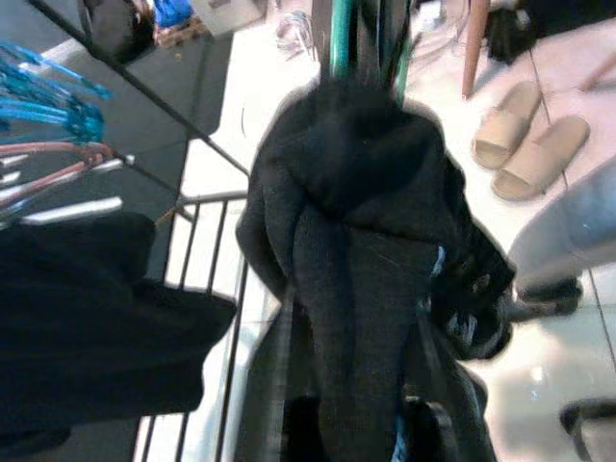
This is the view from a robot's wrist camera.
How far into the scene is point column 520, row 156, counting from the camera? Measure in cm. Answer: 97.3 centimeters
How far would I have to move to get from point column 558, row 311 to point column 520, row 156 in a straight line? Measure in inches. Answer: 15.1 inches
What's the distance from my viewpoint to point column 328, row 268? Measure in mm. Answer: 74 millimeters
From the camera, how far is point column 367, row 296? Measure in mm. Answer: 74 millimeters
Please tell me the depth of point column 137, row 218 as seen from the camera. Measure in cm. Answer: 51.0 centimeters
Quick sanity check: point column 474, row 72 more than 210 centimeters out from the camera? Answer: no
